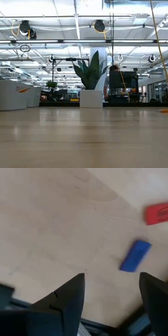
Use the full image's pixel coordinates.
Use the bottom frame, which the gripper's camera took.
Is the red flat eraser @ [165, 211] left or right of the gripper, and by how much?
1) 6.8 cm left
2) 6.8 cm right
2
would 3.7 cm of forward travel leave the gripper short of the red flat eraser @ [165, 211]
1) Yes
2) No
1
